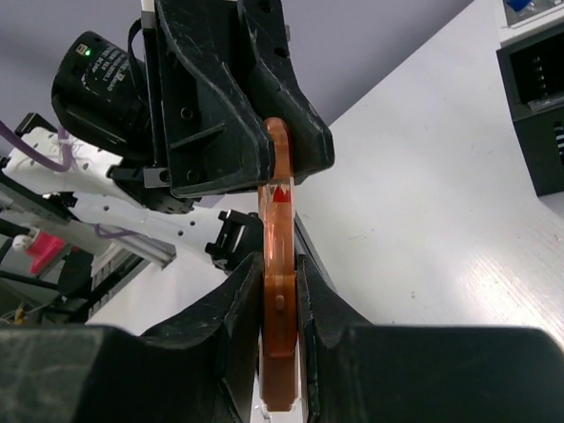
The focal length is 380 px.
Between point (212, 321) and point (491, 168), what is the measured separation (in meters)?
0.475

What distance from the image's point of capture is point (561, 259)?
358 mm

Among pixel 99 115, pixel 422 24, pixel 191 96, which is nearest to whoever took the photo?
pixel 191 96

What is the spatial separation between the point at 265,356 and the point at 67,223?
46.4 cm

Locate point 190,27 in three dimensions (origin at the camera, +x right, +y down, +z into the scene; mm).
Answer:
(-41, -82, 167)

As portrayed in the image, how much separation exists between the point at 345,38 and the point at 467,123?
288mm

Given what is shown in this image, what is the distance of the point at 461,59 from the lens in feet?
1.935

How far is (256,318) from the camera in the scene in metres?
0.113

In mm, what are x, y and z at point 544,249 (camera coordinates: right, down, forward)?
(271, 39, 373)

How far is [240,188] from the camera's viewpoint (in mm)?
150

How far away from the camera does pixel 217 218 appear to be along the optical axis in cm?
48.2

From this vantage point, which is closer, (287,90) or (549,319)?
(287,90)

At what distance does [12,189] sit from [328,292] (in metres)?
0.461

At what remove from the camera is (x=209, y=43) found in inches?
6.44

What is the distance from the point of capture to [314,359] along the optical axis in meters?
0.043

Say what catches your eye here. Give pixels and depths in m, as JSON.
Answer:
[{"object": "orange marker", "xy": [275, 227], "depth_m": 0.126}]

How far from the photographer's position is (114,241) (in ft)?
2.530

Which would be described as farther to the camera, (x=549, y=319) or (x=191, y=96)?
(x=549, y=319)
